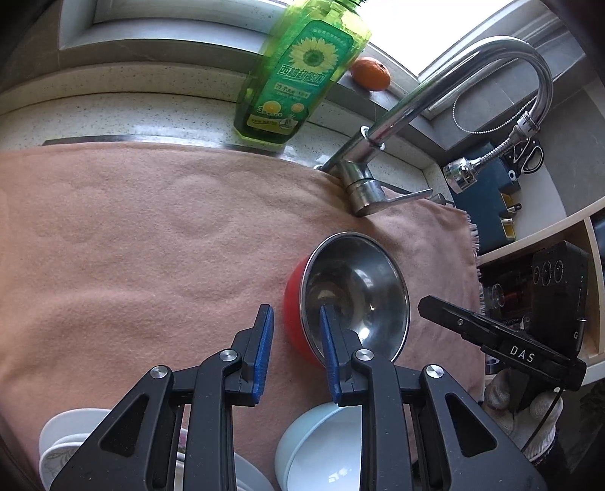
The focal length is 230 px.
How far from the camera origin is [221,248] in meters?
0.180

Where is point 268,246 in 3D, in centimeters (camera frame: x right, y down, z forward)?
(-2.6, -0.4, 20.1)

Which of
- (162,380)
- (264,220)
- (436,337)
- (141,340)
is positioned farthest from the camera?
(436,337)

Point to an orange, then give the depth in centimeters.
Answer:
(371, 74), 29.0 centimeters

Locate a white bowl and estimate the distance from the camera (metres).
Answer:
[321, 446], 0.138 metres

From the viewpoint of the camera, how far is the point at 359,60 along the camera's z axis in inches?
11.27

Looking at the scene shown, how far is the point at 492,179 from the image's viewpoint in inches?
14.85

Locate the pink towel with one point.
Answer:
[132, 246]

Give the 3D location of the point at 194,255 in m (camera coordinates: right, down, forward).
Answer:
(-0.080, 0.004, 0.167)

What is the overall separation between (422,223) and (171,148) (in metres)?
0.367

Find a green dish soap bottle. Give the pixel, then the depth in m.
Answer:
[299, 76], 0.189 m

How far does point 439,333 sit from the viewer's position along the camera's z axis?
290mm

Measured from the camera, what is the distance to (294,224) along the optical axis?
22.2cm

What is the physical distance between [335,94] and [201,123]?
0.699 ft

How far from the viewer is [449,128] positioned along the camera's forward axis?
43.0 centimetres

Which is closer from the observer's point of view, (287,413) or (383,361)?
(383,361)

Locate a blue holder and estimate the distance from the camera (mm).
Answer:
(488, 196), 390 mm

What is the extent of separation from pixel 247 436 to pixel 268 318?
0.400 ft

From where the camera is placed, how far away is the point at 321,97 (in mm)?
225

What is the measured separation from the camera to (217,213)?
0.189 m

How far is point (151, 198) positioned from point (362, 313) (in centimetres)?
21.0

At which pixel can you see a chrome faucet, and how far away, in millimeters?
(403, 118), 187 millimeters

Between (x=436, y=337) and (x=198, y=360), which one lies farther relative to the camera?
(x=436, y=337)
